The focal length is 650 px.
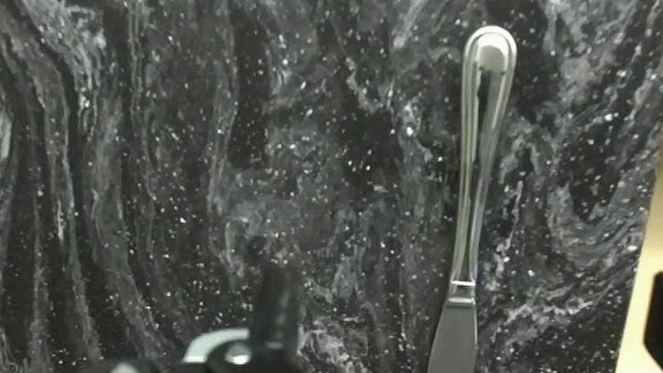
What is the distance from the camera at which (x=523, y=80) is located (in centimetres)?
27.2

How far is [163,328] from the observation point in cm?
30.7

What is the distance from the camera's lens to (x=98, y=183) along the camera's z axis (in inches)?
11.95

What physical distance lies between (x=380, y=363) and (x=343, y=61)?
13.6cm

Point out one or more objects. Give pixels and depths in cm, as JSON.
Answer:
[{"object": "silver knife", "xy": [472, 202], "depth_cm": 27.4}]

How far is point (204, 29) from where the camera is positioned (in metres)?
0.29

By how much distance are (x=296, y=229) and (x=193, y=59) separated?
8.7 centimetres

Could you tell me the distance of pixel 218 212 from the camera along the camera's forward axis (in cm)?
29.7

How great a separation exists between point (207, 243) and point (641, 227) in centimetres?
19.0

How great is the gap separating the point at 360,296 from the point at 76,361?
0.470 ft

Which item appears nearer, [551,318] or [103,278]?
[551,318]

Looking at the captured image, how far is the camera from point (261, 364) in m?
0.11

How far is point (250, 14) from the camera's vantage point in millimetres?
285

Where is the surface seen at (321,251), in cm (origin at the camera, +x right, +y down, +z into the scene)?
(-0.4, 3.0, 29.2)

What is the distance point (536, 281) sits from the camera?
0.916ft

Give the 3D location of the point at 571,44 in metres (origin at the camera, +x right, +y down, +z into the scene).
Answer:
(0.098, -0.058, 0.268)

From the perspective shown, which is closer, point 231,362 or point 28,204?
point 231,362

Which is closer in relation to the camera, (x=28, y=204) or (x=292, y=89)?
(x=292, y=89)
